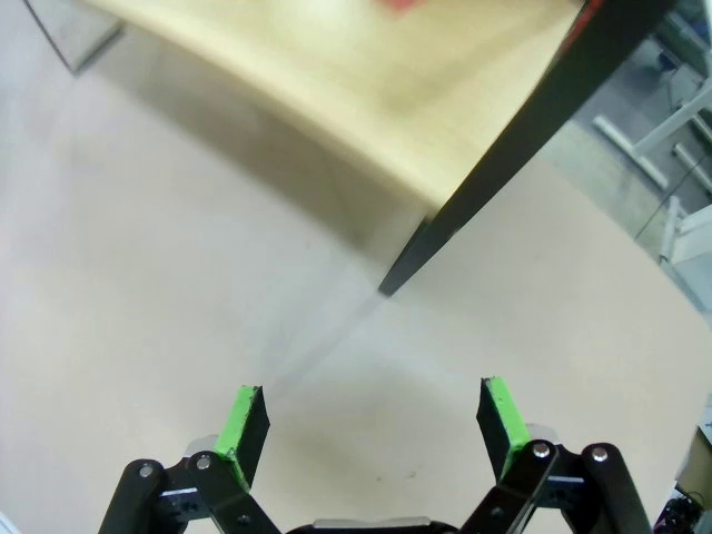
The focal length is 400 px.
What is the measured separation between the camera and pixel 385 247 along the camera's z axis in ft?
1.03

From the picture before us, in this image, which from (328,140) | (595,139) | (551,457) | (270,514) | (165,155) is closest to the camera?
(551,457)

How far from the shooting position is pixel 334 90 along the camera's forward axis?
6.01 inches

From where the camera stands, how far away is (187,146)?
0.32 m

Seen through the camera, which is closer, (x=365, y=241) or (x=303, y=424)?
(x=303, y=424)

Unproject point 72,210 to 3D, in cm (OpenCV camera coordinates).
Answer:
(-25.6, -6.0, 29.4)

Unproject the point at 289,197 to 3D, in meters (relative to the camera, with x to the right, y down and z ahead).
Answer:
(-0.054, -0.064, 0.316)

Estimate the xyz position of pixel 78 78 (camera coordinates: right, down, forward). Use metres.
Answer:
(-0.302, -0.216, 0.320)

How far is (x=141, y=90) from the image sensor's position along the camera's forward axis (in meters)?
0.32

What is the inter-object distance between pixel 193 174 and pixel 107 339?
0.510 feet

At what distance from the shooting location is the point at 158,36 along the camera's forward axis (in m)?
0.15

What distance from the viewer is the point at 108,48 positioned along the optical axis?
0.33m

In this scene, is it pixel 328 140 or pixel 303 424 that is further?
pixel 303 424

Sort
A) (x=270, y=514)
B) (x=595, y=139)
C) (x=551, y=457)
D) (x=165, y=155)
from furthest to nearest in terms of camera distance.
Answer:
(x=595, y=139) → (x=165, y=155) → (x=270, y=514) → (x=551, y=457)

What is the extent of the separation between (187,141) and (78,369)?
0.714 feet

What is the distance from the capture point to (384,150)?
149 millimetres

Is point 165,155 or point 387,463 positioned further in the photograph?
point 165,155

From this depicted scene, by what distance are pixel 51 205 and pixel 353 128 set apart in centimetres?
31.7

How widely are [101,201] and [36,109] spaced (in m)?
0.17

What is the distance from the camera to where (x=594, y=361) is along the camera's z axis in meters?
0.31

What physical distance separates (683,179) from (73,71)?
2.25 m

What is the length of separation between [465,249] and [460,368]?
9.7 centimetres

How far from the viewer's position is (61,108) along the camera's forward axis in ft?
1.02
